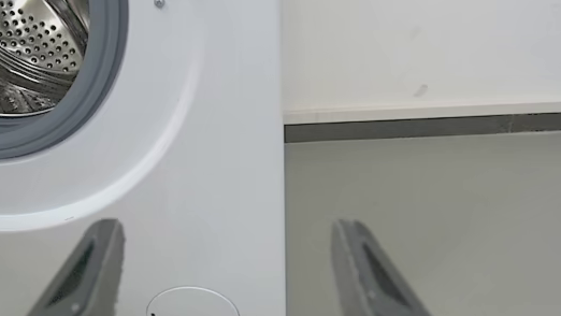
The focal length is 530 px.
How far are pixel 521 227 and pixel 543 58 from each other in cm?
37.8

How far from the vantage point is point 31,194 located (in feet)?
1.792

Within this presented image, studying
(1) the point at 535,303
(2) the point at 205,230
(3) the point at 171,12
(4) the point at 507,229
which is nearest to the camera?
(3) the point at 171,12

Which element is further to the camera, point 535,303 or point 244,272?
point 535,303

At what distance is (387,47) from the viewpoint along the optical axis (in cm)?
108.0

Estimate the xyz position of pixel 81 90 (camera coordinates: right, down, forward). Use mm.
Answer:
(-188, -64, 489)

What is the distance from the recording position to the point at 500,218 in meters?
0.931

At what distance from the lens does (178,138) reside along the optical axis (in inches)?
19.60

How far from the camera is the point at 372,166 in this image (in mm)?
1091

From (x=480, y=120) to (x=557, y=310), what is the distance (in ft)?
1.614

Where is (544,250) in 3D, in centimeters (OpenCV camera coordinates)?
(40.2, 14.4, 86.1)

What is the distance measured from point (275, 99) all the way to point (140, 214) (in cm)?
18.9

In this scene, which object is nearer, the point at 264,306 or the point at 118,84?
the point at 118,84

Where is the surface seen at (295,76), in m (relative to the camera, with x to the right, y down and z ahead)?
(0.024, -0.163, 1.103)

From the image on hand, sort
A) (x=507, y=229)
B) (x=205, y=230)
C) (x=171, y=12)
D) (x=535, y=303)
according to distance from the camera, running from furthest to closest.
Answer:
(x=507, y=229), (x=535, y=303), (x=205, y=230), (x=171, y=12)

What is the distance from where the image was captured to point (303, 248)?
876 mm

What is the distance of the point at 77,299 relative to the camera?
85mm

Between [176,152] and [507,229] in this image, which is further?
[507,229]

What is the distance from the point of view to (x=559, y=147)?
44.22 inches

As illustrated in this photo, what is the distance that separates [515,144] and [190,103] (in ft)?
2.806

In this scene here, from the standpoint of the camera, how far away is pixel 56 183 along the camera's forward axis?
540mm

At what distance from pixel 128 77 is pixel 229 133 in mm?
107

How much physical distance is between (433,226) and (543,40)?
0.445m
